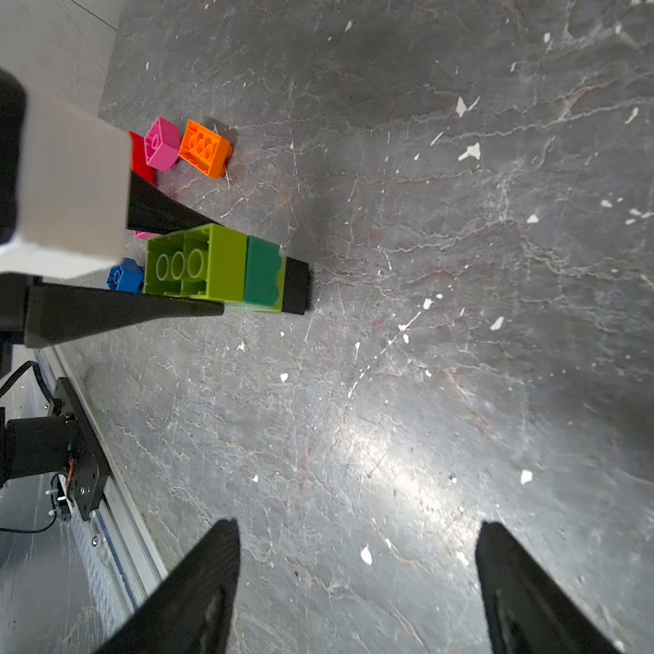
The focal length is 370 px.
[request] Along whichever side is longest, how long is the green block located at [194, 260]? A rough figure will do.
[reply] 0.05 meters.
